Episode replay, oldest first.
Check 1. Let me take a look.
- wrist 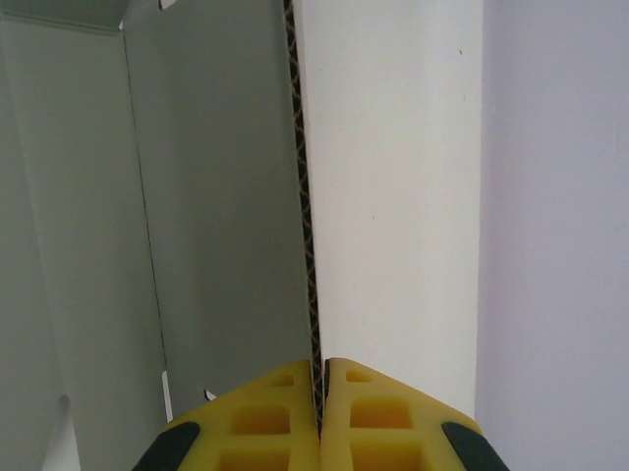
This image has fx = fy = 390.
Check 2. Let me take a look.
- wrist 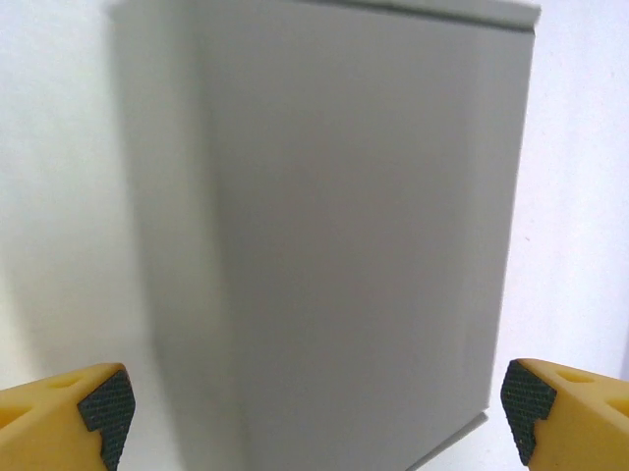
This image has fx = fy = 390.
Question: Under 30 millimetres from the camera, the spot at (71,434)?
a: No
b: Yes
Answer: a

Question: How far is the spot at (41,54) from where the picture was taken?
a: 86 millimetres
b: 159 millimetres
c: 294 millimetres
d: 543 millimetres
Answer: a

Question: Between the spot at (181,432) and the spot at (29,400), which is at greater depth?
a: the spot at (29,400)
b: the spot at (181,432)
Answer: b

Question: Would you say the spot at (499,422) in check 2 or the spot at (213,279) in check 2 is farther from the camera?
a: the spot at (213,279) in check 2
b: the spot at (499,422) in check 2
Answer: b

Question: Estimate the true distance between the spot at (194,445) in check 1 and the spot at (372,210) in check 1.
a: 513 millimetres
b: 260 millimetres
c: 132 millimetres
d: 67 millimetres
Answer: b

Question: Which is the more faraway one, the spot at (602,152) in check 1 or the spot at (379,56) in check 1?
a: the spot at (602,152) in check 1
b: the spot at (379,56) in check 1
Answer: a

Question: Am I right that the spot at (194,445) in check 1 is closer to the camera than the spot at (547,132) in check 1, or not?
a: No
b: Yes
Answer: b

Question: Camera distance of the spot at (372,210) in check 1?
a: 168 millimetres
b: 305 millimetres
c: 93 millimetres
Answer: b

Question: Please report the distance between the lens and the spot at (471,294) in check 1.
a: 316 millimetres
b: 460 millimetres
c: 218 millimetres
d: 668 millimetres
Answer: b

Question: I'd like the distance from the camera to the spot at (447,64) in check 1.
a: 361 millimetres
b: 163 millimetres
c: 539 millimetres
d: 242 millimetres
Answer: a

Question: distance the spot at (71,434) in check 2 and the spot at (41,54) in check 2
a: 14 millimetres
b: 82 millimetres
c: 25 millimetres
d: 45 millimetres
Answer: b

